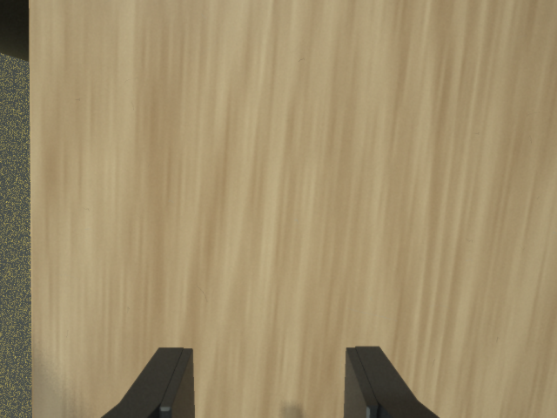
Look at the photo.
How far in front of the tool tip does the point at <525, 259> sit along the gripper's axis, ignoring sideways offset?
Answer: 90 millimetres
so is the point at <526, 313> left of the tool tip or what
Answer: no
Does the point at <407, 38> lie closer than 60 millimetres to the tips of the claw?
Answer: no
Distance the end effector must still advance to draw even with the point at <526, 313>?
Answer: 90 millimetres
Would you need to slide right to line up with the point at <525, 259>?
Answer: yes
